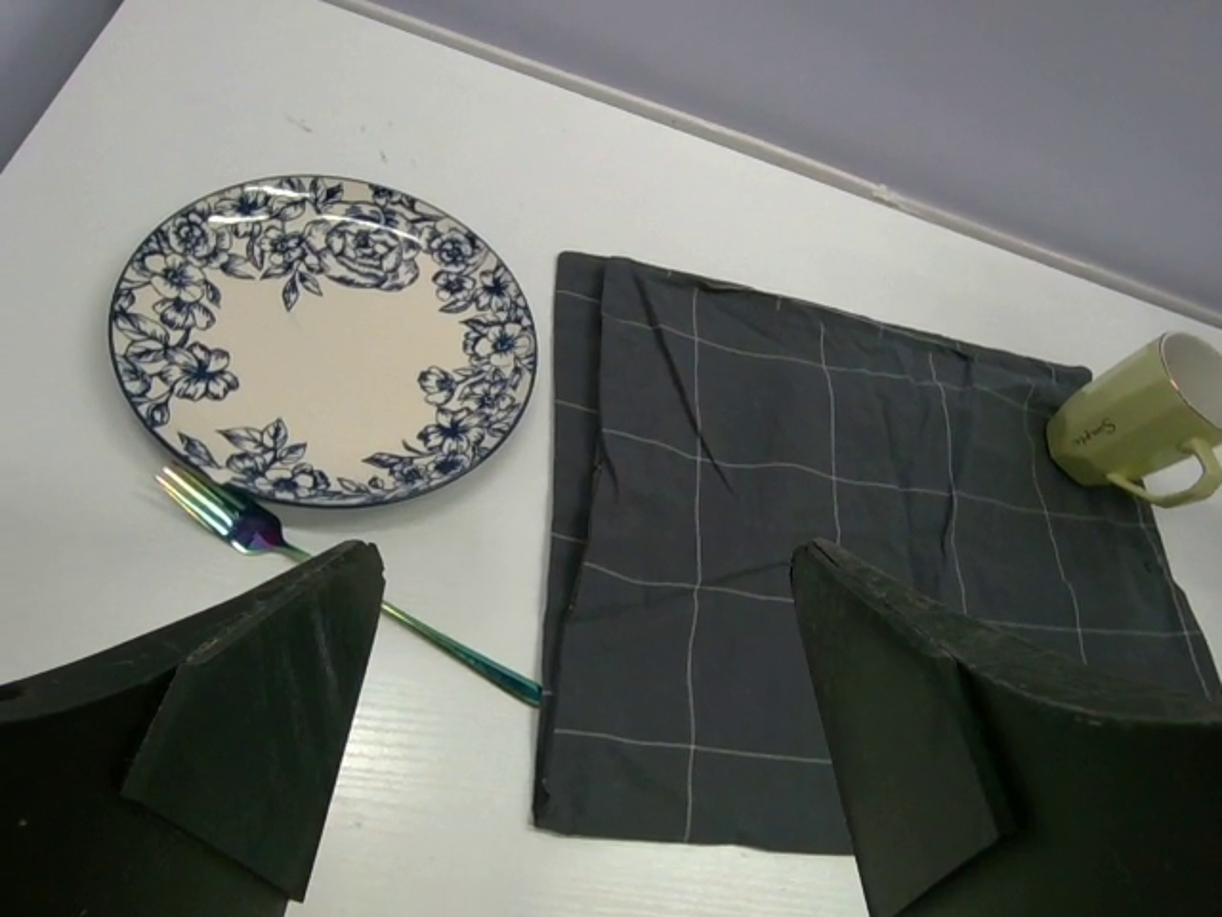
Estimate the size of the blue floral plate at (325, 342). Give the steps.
True size ~ 21.3 cm
Edges: (111, 341), (535, 341)
Size in the image = 535 - 111 = 424 px
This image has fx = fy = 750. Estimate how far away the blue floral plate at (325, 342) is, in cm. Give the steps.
Depth = focal length * true size / size in the image = 750 * 21.3 / 424 = 37.7 cm
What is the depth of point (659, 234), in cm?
54.7
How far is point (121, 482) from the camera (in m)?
0.350
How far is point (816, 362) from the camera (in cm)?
52.5
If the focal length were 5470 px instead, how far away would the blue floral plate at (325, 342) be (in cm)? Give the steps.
Depth = focal length * true size / size in the image = 5470 * 21.3 / 424 = 274.8 cm
